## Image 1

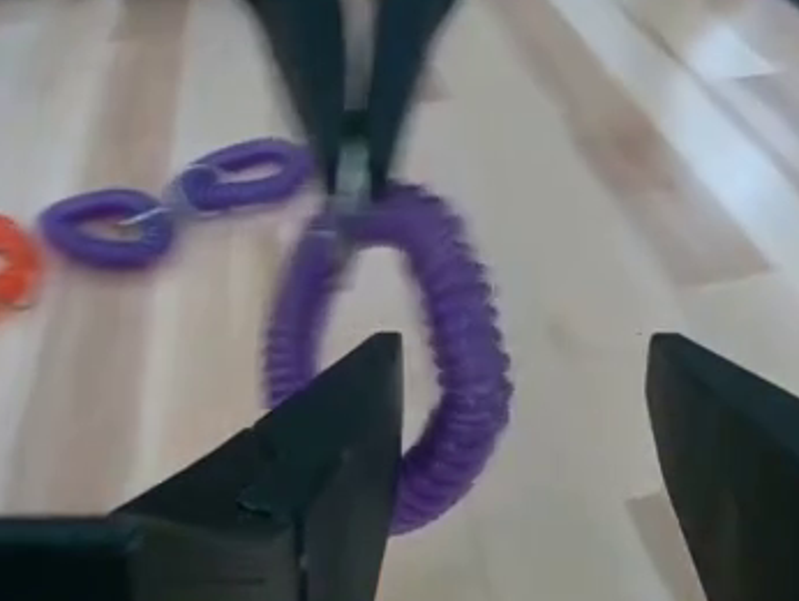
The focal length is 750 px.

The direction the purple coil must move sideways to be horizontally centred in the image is right.
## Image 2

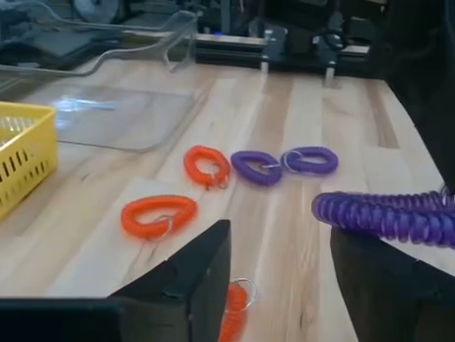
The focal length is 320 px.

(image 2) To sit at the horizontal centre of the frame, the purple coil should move left.
